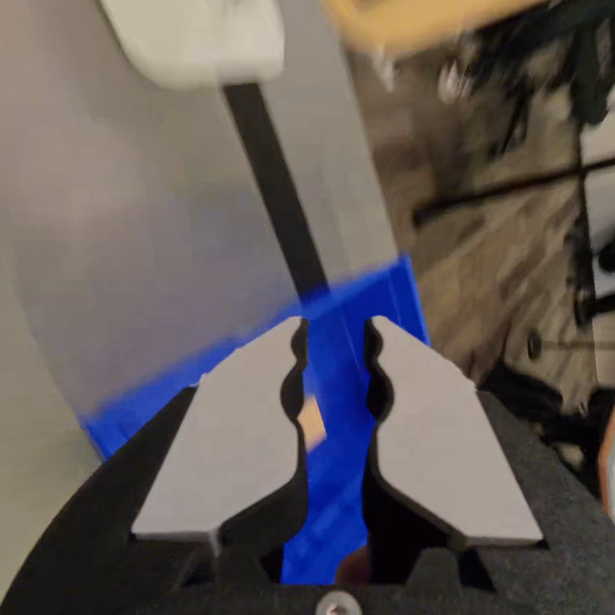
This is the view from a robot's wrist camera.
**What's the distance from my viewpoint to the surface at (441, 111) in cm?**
203.8 cm.

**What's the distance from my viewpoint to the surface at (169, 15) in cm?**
34.3 cm.

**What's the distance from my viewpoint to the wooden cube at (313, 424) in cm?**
36.4 cm.

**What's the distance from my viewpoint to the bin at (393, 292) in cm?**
39.6 cm.

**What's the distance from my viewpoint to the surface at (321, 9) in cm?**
46.1 cm.

